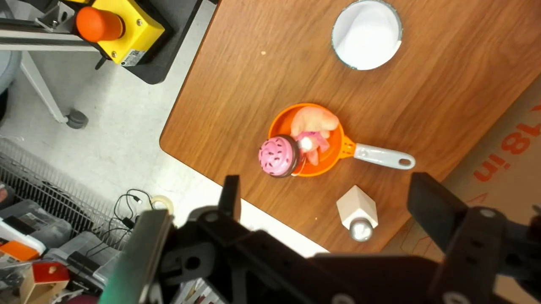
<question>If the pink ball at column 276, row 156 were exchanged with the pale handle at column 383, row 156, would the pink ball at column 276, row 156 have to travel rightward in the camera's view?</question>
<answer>Yes.</answer>
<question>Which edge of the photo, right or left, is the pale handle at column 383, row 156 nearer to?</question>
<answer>Right.</answer>
